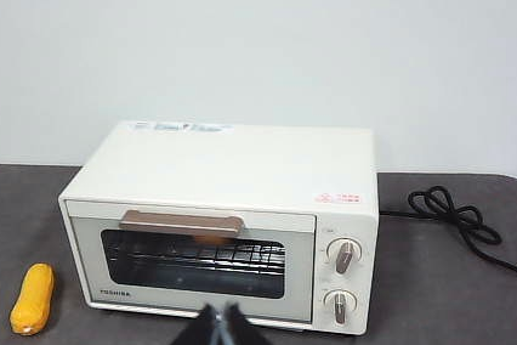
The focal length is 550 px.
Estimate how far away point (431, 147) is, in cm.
99.2
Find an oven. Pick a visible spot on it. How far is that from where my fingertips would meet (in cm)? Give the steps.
Where the fingertips would meet: pixel (228, 342), depth ≈ 12.3 cm
Oven: pixel (227, 169), depth ≈ 65.1 cm
Ahead = object depth - fingertip depth = 65.1 - 12.3 = 52.8 cm
Right of the fingertips ≈ 0.3 cm
Down from the fingertips ≈ -7.9 cm
Total distance = √(ahead² + right² + down²) = √(52.8² + 0.3² + (-7.9)²) = 53.4 cm
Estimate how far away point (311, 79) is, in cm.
94.8
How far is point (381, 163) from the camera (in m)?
1.022
